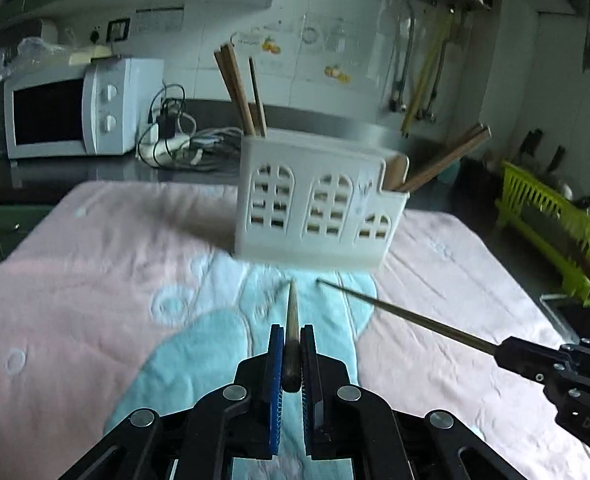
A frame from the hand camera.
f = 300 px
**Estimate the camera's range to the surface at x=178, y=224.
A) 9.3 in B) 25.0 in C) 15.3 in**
C)

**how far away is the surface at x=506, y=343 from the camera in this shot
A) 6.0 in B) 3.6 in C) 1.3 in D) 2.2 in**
A)

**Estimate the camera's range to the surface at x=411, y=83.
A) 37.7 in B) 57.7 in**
A)

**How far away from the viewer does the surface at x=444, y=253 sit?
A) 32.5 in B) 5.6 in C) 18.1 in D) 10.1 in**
C)

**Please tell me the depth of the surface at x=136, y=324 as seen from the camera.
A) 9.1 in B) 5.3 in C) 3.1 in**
A)

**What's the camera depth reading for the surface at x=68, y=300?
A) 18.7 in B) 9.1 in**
B)

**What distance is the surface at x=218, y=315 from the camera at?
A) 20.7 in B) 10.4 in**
B)

